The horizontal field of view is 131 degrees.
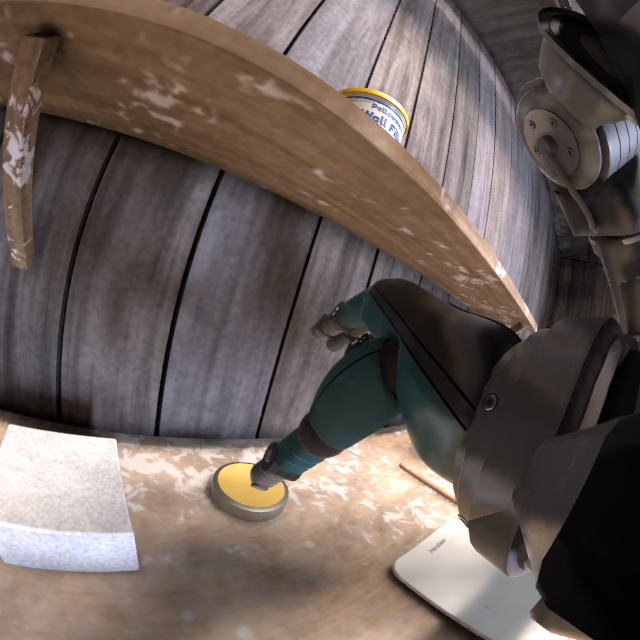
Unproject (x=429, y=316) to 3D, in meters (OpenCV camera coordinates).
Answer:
(0.034, -0.001, 0.082)

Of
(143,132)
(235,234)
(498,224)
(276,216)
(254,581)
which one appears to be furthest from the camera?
(498,224)

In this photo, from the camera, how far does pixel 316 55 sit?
1.135 ft

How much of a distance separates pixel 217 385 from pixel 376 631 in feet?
1.248

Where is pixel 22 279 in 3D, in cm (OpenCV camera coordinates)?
(-36.7, -5.0, 20.0)

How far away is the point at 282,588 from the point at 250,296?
0.370m

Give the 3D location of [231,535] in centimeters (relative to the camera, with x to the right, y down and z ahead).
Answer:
(-9.3, 22.7, 22.2)

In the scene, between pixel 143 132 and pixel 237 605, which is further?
pixel 143 132

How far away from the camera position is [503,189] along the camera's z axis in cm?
90.0

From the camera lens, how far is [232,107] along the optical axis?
0.587ft

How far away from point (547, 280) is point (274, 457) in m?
2.755

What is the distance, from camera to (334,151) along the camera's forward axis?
224 mm

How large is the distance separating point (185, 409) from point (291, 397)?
191mm

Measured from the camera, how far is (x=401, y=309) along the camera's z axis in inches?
3.84

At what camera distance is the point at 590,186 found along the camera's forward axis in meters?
0.127

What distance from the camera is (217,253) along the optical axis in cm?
35.6

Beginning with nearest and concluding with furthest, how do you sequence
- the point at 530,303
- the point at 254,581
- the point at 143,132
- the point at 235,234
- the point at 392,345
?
the point at 392,345
the point at 254,581
the point at 143,132
the point at 235,234
the point at 530,303

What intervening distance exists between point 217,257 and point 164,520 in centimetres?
33.1

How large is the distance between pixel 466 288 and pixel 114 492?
71.0 centimetres

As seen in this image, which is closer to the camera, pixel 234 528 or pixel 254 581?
pixel 254 581

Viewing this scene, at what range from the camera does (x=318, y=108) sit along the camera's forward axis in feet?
0.540

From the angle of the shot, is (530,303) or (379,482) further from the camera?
(530,303)

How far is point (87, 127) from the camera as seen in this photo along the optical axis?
202mm
